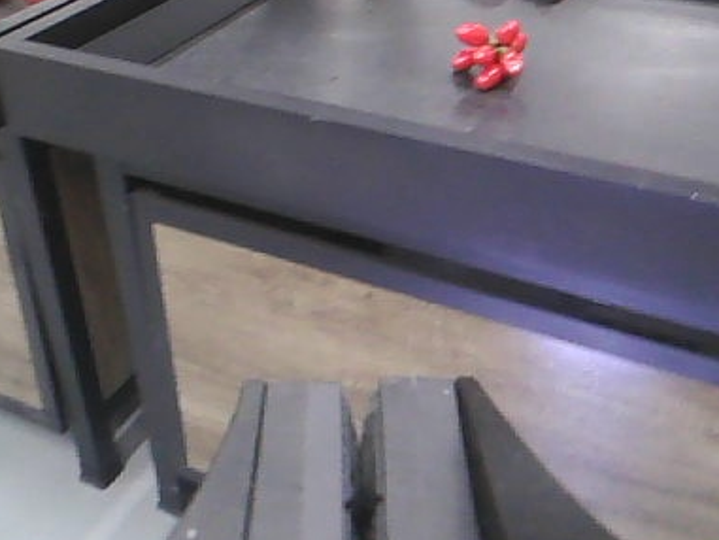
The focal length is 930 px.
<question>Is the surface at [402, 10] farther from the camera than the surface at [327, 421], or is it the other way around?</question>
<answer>the surface at [402, 10]</answer>
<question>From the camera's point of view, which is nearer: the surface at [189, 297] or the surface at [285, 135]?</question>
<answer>the surface at [285, 135]</answer>
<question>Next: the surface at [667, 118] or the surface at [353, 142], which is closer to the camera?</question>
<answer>the surface at [353, 142]</answer>
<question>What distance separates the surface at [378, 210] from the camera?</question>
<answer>770 millimetres</answer>
